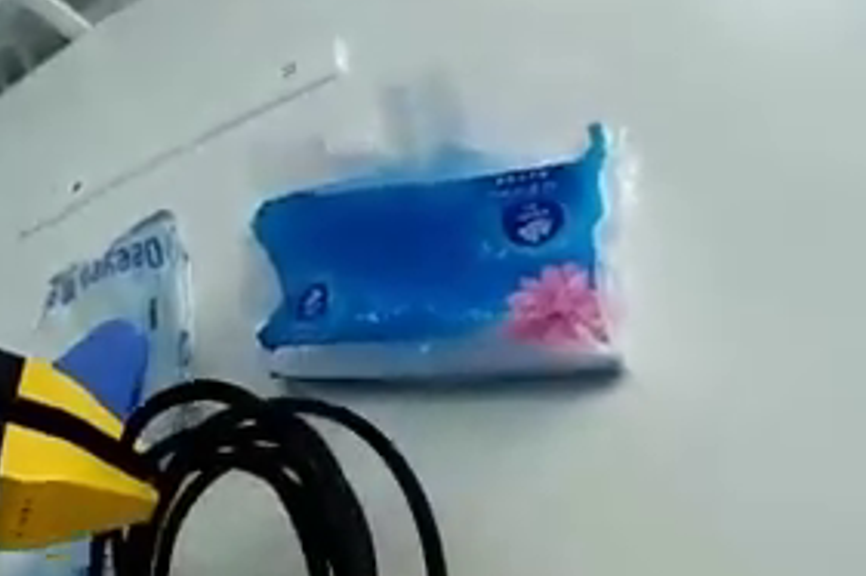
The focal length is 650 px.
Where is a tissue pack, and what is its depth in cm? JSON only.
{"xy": [442, 260], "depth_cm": 22.8}
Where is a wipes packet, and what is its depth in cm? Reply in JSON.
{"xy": [115, 343], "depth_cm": 32.2}
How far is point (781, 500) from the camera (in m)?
0.160
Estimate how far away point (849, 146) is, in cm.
21.5
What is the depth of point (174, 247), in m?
0.338
